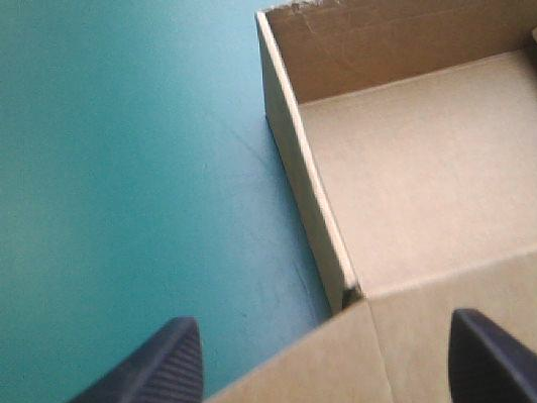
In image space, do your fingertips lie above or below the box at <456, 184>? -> Below
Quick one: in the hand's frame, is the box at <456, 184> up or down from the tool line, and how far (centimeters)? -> Down by 3.5 centimeters
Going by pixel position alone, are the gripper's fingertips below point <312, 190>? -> Yes
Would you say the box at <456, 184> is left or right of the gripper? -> Right
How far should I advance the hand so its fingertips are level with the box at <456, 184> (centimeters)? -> 25.0 centimeters
